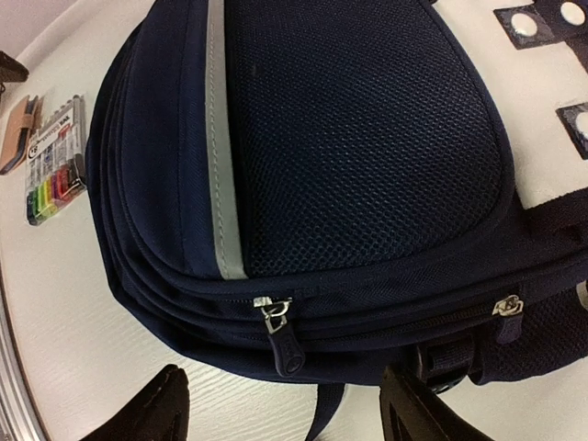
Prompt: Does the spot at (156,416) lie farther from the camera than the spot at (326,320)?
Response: No

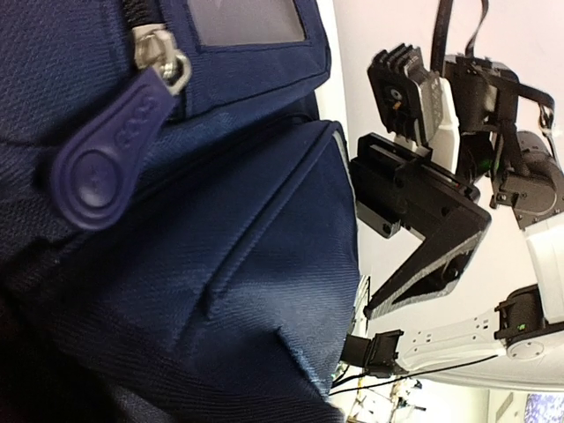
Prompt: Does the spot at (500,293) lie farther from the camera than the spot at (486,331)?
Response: Yes

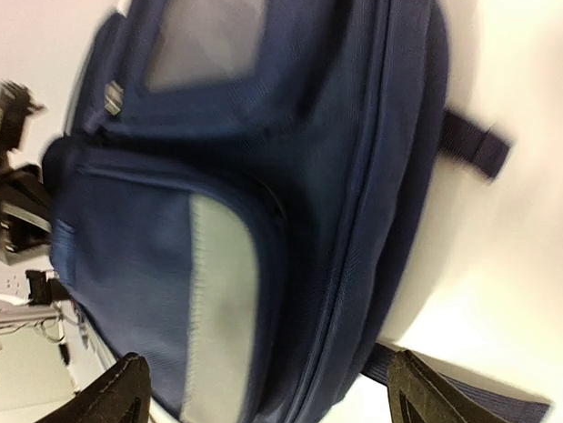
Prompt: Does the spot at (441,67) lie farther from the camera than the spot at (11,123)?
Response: No

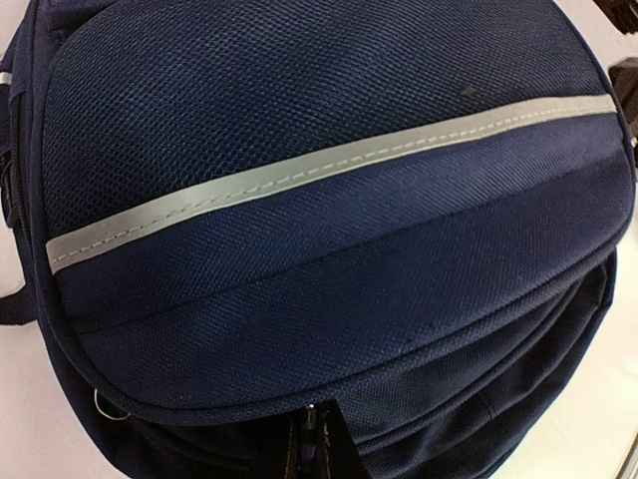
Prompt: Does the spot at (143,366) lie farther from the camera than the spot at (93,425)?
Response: No

